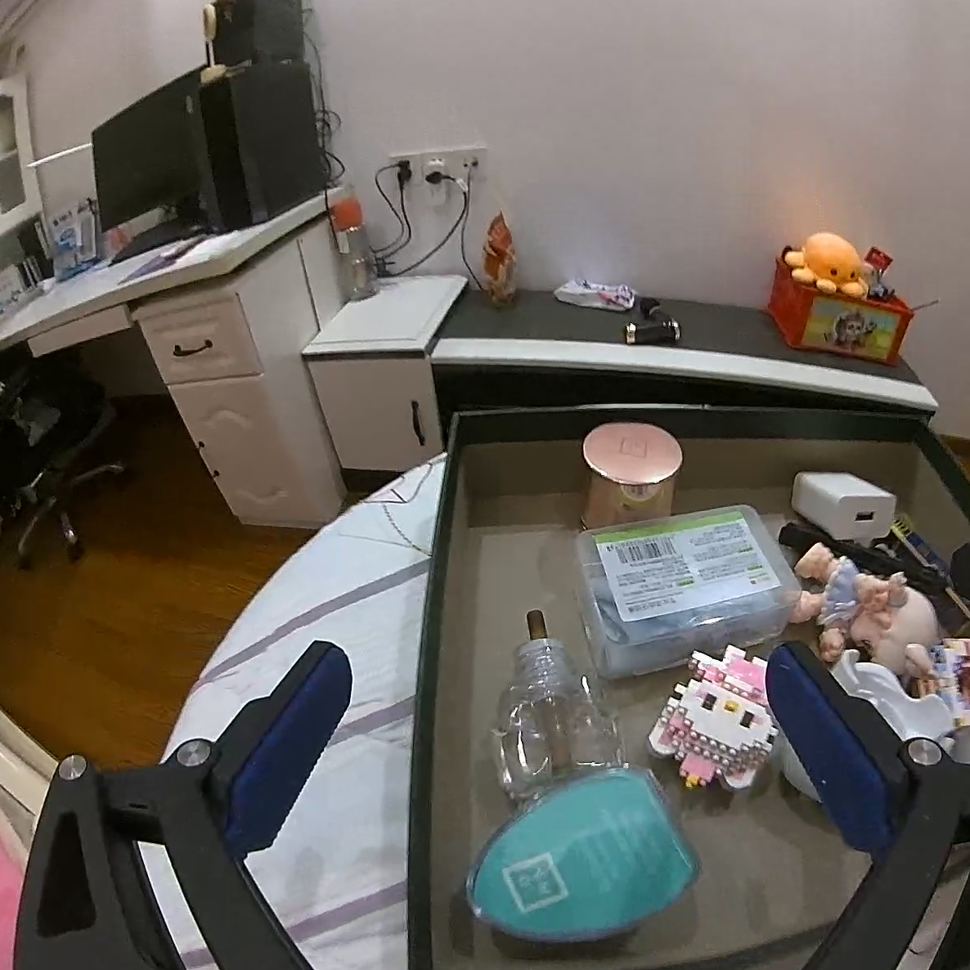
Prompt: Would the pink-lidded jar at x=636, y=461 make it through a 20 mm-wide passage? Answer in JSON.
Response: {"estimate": false}

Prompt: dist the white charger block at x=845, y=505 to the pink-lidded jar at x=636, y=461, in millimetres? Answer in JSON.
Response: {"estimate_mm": 109}

